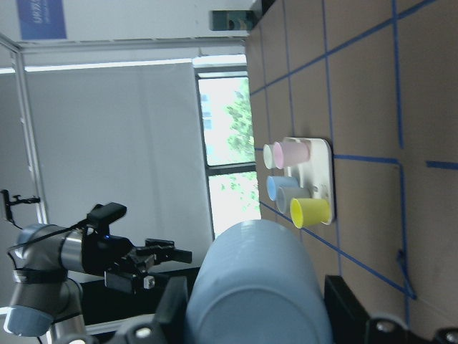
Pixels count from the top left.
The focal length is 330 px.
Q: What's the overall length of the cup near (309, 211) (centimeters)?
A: 10.3 cm
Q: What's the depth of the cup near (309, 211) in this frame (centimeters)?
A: 82.3 cm
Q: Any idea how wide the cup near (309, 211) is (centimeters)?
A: 6.7 cm
